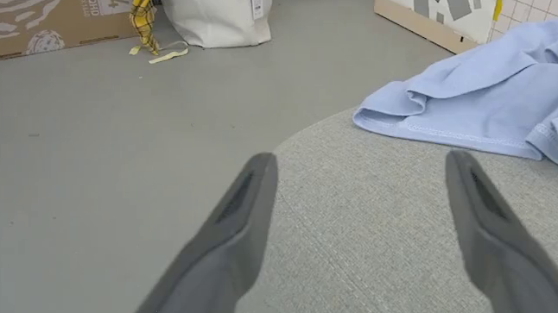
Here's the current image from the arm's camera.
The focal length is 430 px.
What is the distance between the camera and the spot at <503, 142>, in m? 0.324 m
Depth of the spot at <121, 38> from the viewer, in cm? 143.0 cm
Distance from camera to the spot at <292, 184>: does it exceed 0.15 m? yes
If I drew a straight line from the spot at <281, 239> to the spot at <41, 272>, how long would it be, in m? 0.582 m
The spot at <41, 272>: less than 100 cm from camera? yes
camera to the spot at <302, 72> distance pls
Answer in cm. 126.8 cm
